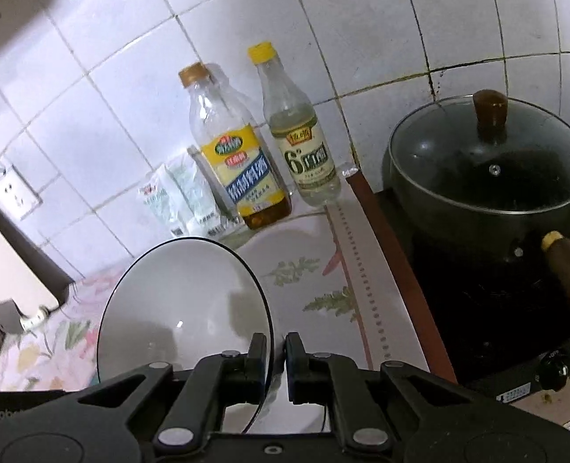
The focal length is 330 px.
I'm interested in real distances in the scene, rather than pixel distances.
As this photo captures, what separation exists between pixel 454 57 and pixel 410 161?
0.804 feet

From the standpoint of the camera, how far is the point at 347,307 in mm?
352

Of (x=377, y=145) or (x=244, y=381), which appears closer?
(x=244, y=381)

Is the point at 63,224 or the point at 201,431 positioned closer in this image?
the point at 201,431

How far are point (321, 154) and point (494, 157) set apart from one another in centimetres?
23.4

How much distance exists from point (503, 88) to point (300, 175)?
1.293 feet

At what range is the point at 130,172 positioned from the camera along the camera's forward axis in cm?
49.1

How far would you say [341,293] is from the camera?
0.37 metres

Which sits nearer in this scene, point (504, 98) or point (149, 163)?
point (504, 98)

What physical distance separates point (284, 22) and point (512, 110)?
1.001 feet

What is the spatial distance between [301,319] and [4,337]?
0.85 m

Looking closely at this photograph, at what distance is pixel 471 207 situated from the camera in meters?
0.25

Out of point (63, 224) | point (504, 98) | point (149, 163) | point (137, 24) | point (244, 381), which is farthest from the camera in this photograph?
point (63, 224)

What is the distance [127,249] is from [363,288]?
462 mm

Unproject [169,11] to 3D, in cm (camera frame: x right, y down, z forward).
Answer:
(-14.5, -29.6, 34.1)

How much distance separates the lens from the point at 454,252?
306 millimetres

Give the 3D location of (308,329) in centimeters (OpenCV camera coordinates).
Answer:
(2.6, 10.7, 35.0)

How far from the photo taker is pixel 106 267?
61.5 centimetres

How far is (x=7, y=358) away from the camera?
21.51 inches

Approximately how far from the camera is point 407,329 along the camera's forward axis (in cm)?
30.5

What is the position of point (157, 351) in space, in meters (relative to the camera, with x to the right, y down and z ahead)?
(-0.074, 0.068, 0.170)

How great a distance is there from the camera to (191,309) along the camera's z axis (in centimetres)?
18.3

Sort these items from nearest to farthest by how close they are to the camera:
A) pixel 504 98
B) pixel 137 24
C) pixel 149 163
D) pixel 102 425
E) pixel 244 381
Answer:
pixel 102 425 < pixel 244 381 < pixel 504 98 < pixel 137 24 < pixel 149 163
